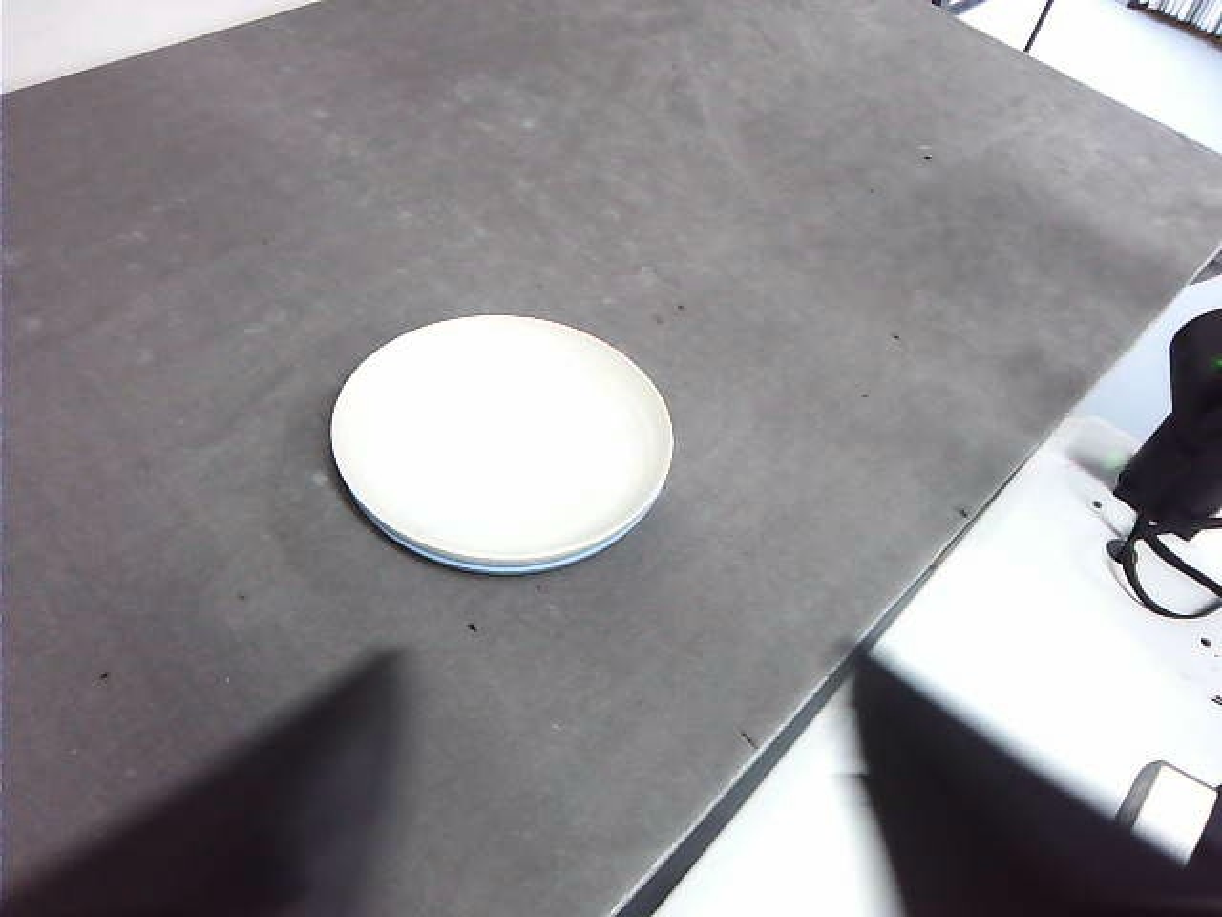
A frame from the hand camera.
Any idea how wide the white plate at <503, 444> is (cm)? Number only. 20.5
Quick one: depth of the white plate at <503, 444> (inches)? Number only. 21.5
